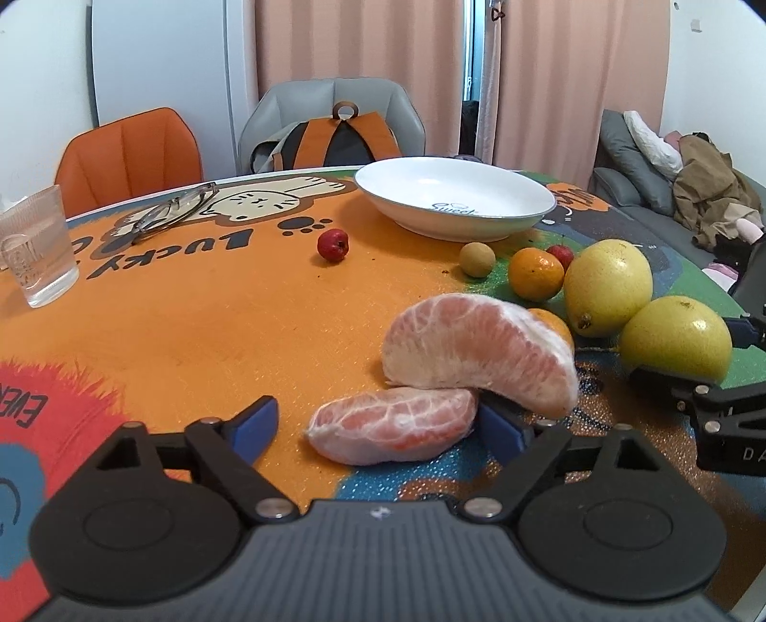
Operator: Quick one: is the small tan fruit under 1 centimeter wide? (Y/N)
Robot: N
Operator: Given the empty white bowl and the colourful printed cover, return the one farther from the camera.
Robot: empty white bowl
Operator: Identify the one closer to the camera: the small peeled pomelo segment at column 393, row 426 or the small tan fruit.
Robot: small peeled pomelo segment
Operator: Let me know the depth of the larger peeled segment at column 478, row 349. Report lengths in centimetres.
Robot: 14.4
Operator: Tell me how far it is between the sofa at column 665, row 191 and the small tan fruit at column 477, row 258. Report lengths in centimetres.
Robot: 201.6
